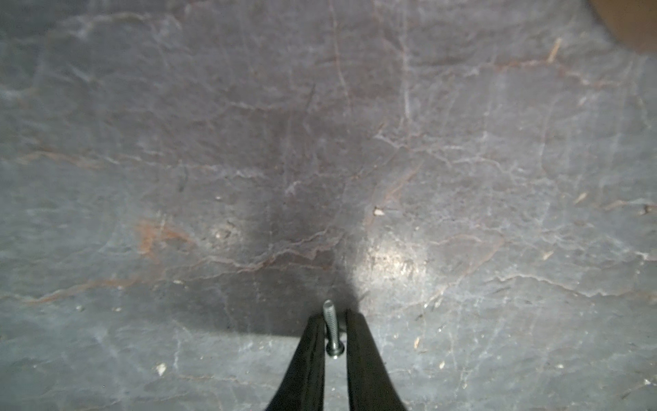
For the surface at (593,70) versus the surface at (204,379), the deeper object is the surface at (204,379).
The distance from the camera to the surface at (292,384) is sixty millimetres.
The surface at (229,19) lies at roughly fifty-eight millimetres from the camera.
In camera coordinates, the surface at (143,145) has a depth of sixty-six millimetres.
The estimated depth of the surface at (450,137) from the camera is seventy-four millimetres.
